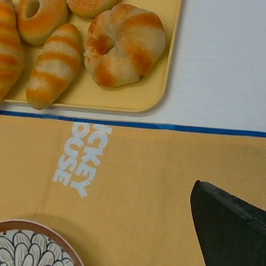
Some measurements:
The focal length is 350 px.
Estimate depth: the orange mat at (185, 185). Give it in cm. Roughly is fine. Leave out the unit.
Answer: 39
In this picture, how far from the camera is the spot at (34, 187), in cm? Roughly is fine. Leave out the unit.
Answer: 43
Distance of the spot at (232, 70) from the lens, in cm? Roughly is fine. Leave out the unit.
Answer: 42
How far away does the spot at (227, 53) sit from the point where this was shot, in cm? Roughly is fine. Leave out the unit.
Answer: 43
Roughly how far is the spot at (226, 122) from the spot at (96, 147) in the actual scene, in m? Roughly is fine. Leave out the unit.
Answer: 0.15
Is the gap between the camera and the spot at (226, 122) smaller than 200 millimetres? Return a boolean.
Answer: False
